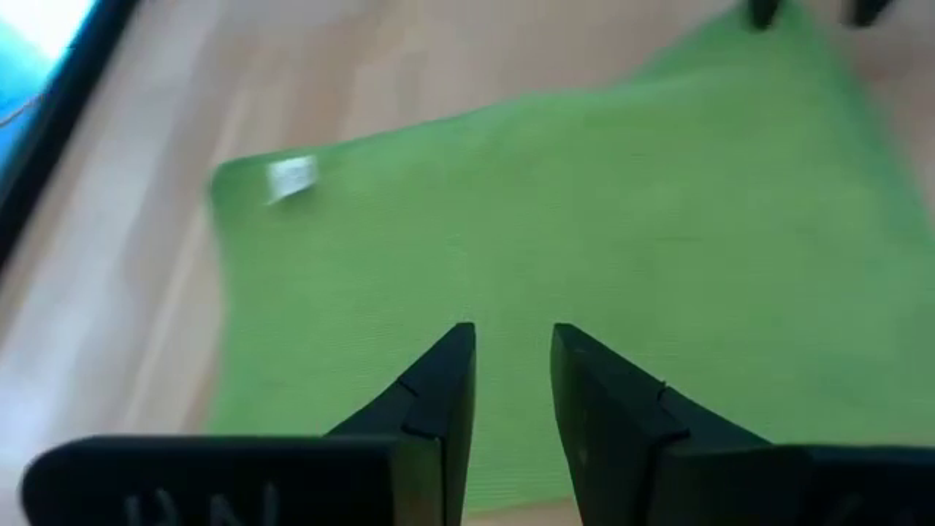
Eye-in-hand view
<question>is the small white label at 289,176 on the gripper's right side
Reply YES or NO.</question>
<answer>NO</answer>
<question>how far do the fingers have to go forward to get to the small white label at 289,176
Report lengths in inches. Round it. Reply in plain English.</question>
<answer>Measured along the approach axis, the fingertips are short of the small white label at 289,176 by 7 inches.</answer>
